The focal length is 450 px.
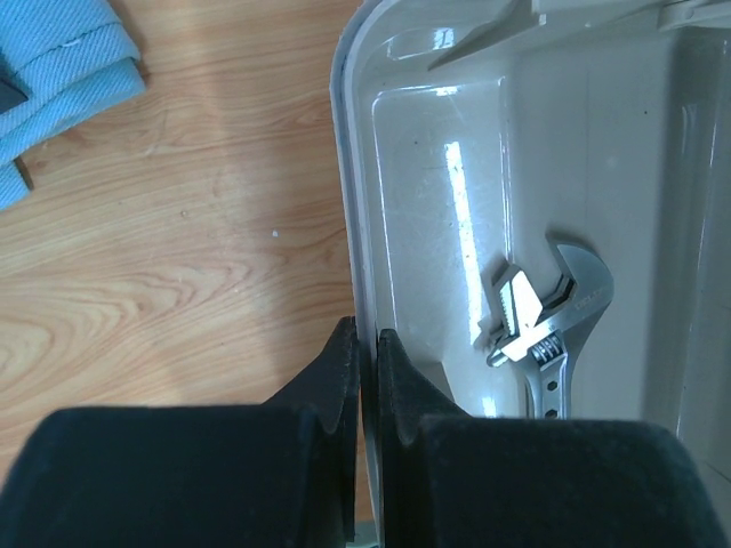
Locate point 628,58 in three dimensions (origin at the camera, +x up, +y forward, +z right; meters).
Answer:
(0.103, 0.206, 0.120)

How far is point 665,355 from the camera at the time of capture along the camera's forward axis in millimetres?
249

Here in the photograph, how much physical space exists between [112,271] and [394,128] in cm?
14.7

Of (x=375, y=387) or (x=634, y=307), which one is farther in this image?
(x=634, y=307)

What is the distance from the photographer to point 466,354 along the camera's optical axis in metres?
0.241

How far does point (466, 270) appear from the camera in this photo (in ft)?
0.744

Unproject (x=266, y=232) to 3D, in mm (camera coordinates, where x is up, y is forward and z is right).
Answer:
(22, 212, -50)

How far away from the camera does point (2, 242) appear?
19.6cm

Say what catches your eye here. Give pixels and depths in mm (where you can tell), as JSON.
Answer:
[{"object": "adjustable wrench", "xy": [556, 306], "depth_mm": 235}, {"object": "toolbox", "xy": [344, 171]}]

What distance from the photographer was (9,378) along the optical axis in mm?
218

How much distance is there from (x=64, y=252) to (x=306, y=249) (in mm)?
110

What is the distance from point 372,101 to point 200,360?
0.504 feet

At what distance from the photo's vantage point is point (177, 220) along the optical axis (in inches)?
8.04

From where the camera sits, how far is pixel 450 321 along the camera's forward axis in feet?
0.767

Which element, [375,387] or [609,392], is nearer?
[375,387]

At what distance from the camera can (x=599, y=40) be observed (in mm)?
202

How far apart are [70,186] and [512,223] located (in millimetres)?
205
